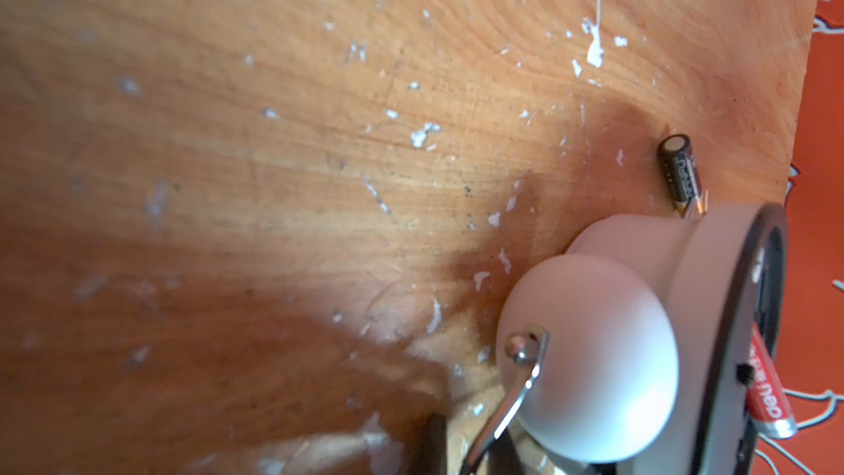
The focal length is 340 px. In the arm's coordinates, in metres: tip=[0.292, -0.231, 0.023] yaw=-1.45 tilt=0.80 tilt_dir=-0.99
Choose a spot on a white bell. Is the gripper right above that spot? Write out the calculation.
White bell: pixel (589, 357)
Where the gripper would land: (453, 421)
Error right in the image ≈ 0.008 m
Error up in the image ≈ 0.029 m
Image right, in the arm's axes = (cos(yaw), sin(yaw)) = (cos(-1.45), sin(-1.45)) = (0.121, -0.993)
Image up, in the arm's axes = (-sin(yaw), cos(yaw)) = (0.993, 0.121)
Move = error right × image right + error up × image up = 0.008 × (0.121, -0.993) + 0.029 × (0.993, 0.121) = (0.030, -0.004) m
Goal = tip + move = (0.292, -0.231) + (0.030, -0.004) = (0.322, -0.235) m
Length of the move = √(0.030² + (-0.004)²) = 0.030 m
Lined up (within 0.02 m)? 0.030 ≥ 0.02, so no
